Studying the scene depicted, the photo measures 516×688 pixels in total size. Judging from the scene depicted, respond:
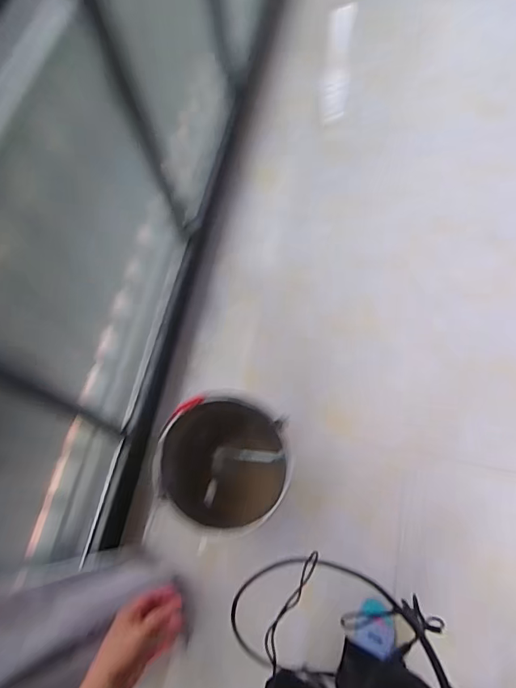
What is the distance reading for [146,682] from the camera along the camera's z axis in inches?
42.62

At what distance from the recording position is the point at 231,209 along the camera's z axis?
232.0 cm

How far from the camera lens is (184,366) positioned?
1.49 metres

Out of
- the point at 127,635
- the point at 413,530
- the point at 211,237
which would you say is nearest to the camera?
the point at 127,635

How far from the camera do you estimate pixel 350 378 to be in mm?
1398

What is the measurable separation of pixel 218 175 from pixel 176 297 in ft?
1.74

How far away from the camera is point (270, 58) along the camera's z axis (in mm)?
2113

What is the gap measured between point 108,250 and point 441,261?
3.938ft

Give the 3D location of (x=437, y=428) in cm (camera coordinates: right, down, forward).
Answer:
(53.0, 25.1, 134.5)

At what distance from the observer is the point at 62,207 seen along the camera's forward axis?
3.445ft

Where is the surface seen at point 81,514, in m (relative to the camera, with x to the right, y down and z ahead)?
(-0.458, 0.439, 1.138)

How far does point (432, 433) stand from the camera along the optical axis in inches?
52.71

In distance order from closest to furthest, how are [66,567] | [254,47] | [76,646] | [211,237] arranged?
1. [76,646]
2. [66,567]
3. [211,237]
4. [254,47]

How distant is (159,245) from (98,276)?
0.719 ft

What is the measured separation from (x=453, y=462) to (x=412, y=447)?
125mm

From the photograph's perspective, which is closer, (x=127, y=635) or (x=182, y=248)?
(x=127, y=635)

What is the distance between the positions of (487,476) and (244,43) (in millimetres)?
1761

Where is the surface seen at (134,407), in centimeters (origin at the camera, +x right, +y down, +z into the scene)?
(-35.2, 18.0, 124.9)

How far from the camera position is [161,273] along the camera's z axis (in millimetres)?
1398

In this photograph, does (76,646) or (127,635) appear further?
(76,646)

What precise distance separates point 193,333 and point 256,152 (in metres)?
1.28

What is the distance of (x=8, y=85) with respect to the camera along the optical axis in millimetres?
787

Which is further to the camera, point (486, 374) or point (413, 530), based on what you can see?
point (486, 374)
